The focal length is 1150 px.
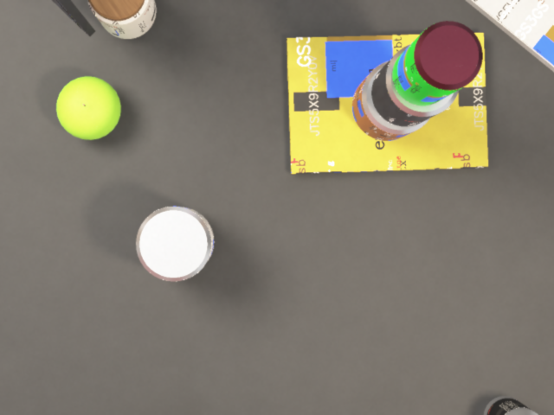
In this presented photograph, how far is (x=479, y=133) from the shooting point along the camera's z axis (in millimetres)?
1238

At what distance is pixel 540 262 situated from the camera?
4.115 ft

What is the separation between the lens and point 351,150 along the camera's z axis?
1.23m

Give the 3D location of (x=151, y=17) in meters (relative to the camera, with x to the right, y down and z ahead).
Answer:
(-0.131, -0.198, 1.206)

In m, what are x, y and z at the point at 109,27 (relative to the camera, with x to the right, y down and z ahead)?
(-0.170, -0.183, 1.173)

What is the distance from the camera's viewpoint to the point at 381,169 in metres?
1.24

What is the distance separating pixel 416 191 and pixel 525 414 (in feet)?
0.87

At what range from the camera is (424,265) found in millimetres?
1251

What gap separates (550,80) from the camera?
4.120ft

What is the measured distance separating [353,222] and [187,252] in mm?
208

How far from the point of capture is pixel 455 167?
1.24 metres

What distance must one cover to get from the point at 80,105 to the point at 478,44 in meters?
0.47

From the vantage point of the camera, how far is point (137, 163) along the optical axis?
124.2 centimetres

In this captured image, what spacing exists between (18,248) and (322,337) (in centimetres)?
34.0
